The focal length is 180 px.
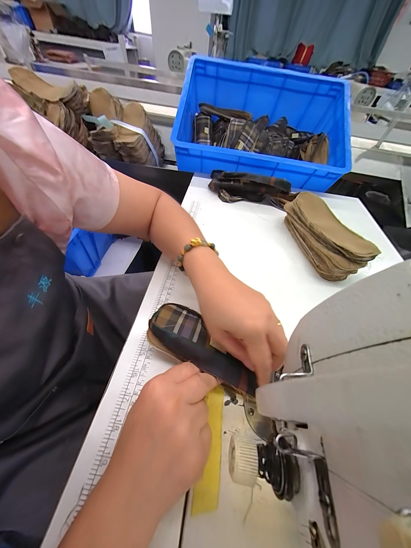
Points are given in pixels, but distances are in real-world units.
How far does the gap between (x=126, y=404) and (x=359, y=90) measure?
199.0cm

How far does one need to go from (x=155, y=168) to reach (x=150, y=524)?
0.70 metres

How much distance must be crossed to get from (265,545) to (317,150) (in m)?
0.88

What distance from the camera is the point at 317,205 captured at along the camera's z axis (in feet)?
1.24

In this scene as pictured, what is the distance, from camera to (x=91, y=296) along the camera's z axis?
0.41 metres

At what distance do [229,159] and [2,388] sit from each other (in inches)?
24.81

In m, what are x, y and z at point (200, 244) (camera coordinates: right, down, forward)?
(-0.007, -0.042, 0.249)

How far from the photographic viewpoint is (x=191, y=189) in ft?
1.65

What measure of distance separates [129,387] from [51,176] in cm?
24.5

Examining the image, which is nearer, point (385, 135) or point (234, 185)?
point (234, 185)

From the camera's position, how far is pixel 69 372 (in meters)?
0.30

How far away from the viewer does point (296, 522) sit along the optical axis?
16.4 centimetres

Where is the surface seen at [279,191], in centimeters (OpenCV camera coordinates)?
(19.4, -21.6, 46.1)

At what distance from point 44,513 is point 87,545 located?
271 mm

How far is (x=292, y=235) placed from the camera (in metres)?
0.41

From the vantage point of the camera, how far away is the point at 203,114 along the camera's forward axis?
0.63 metres

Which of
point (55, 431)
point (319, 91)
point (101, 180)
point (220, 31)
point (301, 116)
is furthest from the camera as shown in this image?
point (220, 31)

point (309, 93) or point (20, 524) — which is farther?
point (309, 93)

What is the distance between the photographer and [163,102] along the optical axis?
74.8cm

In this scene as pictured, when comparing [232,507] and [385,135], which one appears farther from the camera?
[385,135]

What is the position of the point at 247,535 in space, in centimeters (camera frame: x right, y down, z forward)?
(3.7, 23.2, 15.5)

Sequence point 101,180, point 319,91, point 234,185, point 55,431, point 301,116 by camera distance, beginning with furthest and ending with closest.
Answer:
1. point 301,116
2. point 319,91
3. point 234,185
4. point 55,431
5. point 101,180

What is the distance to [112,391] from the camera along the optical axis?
0.708 feet
